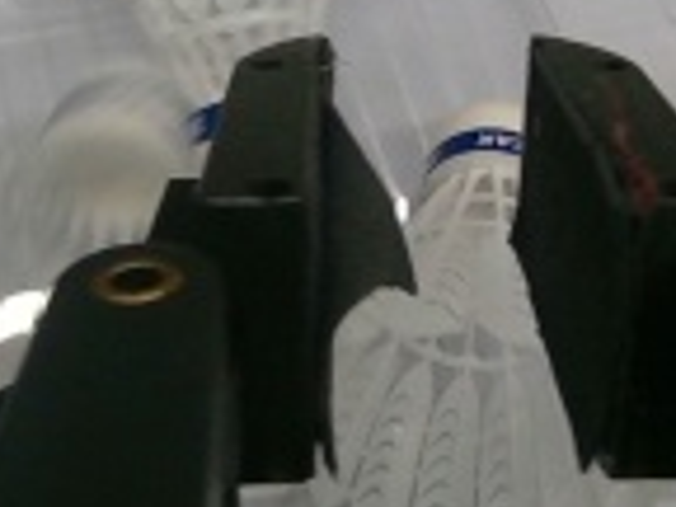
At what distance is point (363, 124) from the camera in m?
0.218

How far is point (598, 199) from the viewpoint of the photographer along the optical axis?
0.286 ft

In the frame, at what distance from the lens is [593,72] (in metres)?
0.101

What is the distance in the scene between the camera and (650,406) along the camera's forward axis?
0.280 feet

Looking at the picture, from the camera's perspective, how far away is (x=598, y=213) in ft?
0.287
